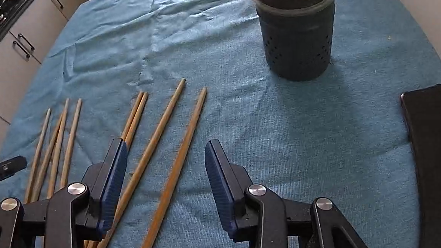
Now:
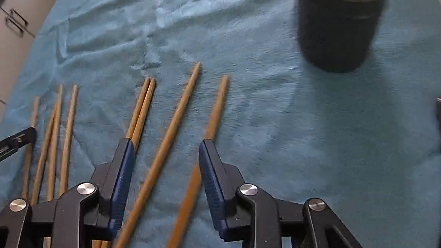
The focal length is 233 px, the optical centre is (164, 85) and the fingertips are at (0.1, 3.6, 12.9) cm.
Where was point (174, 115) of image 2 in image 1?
[161, 120]
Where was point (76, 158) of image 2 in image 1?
[77, 159]
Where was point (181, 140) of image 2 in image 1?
[166, 139]
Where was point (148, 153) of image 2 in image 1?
[138, 151]
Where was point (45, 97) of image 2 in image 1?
[53, 108]
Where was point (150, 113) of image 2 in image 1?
[142, 119]
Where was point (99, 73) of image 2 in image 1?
[101, 89]
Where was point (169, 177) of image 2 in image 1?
[154, 170]
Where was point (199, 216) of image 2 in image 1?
[178, 200]
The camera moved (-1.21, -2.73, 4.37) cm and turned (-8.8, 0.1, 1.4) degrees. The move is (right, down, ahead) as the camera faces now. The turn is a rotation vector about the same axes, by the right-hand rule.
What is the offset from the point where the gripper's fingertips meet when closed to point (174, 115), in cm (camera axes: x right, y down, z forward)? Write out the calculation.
In image 1: (161, 120)
Lens distortion: small
Without the rotation = (161, 120) rotated by (8.8, -0.1, -1.4) degrees = (161, 84)
Parallax in y = 84 - 115 = -31 px
Pixels from centre = 84 - 85 = -1 px
Depth = (focal length * move down - pixels from centre * move ahead) / parallax = (233 * (-2.73) - (-1) * 4.37) / (-31) = (-636.09 - (-4.37)) / (-31) = -631.72 / (-31) = 20.4 cm
Right of the camera = (x - centre x) * depth / focal length = (174 - 164) * 20.4 / 233 = 0.9 cm
Down from the camera = (y - centre y) * depth / focal length = (115 - 85) * 20.4 / 233 = 2.6 cm
From the fingertips = (right, down, depth) - fingertips = (0.9, 2.6, 20.4) - (0.1, 3.6, 12.9) = (0.8, -1.0, 7.5) cm
Would the fingertips close on that exact spot? no
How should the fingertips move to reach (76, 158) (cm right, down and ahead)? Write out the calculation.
In image 1: (77, 159)
Lens distortion: large, but it mostly cancels out here
Without the rotation = (77, 159) rotated by (8.8, -0.1, -1.4) degrees = (81, 123)
Parallax in y = 123 - 158 = -35 px
Pixels from centre = 123 - 85 = 38 px
Depth = (focal length * move down - pixels from centre * move ahead) / parallax = (233 * (-2.73) - 38 * 4.37) / (-35) = (-636.09 - 166.06) / (-35) = -802.15 / (-35) = 22.9 cm
Right of the camera ~ -9.4 cm
Down from the camera ~ 7.9 cm
From the fingertips = (right, down, depth) - fingertips = (-9.4, 7.9, 22.9) - (0.1, 3.6, 12.9) = (-9.5, 4.3, 10.0) cm
Would the fingertips close on that exact spot? no
